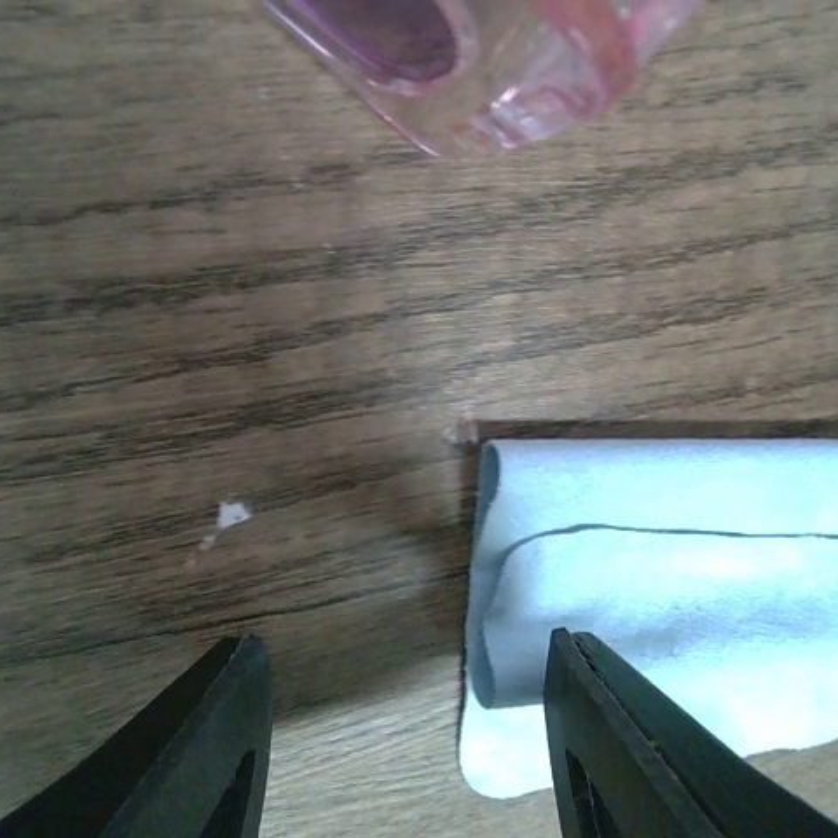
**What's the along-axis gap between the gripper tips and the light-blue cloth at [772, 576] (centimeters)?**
2.2 centimeters forward.

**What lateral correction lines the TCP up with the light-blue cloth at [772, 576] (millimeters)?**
Probably 62 millimeters to the right.

